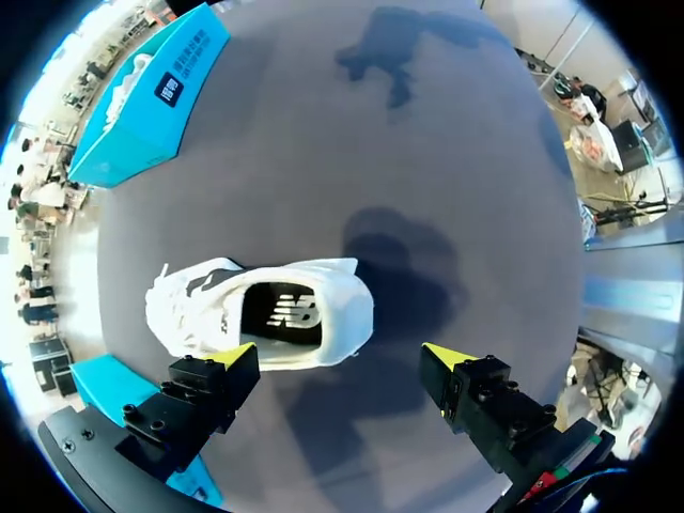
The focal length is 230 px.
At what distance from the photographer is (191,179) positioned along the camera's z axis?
26.2cm

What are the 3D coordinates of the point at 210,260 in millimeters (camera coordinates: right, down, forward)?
(-163, -2, 249)

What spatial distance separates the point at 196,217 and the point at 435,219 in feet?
0.98

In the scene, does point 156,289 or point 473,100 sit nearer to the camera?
point 156,289

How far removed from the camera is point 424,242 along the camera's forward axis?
22.2 centimetres

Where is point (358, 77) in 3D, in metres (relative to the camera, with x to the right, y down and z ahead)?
(0.025, -0.255, 0.236)

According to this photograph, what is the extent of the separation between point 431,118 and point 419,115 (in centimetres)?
1.5

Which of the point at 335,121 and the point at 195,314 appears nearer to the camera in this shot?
the point at 195,314

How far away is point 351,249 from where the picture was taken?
0.758ft

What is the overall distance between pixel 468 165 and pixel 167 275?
430mm

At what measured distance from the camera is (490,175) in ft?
0.70

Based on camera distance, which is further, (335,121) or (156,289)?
(335,121)

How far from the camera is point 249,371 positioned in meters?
0.09

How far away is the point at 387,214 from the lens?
0.23 m

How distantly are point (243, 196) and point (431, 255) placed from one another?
0.742ft

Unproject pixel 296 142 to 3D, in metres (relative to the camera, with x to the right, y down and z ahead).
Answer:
(-0.053, -0.144, 0.243)

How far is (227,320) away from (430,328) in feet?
0.63

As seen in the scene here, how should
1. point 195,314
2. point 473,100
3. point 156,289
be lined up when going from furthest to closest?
point 473,100 → point 156,289 → point 195,314

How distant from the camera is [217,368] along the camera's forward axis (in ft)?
0.21

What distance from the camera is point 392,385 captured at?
0.724ft

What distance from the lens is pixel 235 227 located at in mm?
249

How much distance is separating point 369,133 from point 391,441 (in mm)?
384

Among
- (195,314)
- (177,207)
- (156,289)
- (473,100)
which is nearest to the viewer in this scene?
(195,314)
